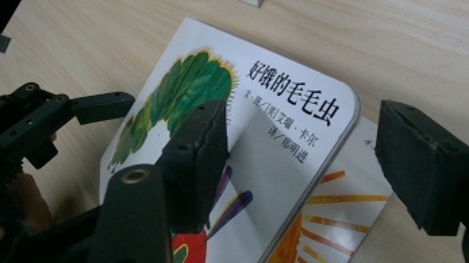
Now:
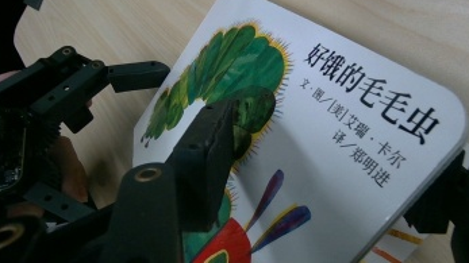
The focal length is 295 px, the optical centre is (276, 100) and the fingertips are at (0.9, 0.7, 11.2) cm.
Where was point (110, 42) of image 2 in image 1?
[77, 77]
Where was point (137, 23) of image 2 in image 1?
[104, 58]
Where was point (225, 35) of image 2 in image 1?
[183, 62]
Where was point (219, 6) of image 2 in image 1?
[178, 37]
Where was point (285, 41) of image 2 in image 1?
[232, 61]
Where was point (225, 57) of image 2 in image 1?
[183, 81]
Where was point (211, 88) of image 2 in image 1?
[172, 109]
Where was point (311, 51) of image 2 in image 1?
[252, 68]
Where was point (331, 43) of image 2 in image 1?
[267, 59]
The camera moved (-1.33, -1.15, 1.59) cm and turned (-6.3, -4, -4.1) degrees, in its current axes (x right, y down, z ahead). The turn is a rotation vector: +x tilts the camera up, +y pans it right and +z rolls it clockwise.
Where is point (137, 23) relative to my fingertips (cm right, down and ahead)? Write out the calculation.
In image 1: (104, 58)
Lens distortion: small
Corrected for the turn = (104, 58) rotated by (6.3, 4, 4.1) degrees = (131, 15)
Parallax in y = 15 − 23 = -8 px, too small to triangulate
Depth by eye ≈ 26.6 cm
Right of the camera ≈ -12.7 cm
Down from the camera ≈ -7.0 cm
Offset = (right, down, depth) − fingertips = (-12.7, -7.0, 26.6) − (0.9, 0.7, 11.2) = (-13.6, -7.7, 15.4) cm
Between the fingers? no
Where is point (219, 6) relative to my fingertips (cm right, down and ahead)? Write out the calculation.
In image 1: (178, 37)
Lens distortion: small, but there's too little parallax to triangulate reliably
Depth by eye ≈ 21.0 cm
Right of the camera = (x − centre x) × depth / focal length = (219 − 276) × 21.0 / 295 = -4.1 cm
Down from the camera = (y − centre y) × depth / focal length = (6 − 100) × 21.0 / 295 = -6.7 cm
Offset = (right, down, depth) − fingertips = (-4.1, -6.7, 21.0) − (0.9, 0.7, 11.2) = (-5.0, -7.4, 9.8) cm
Between the fingers? no
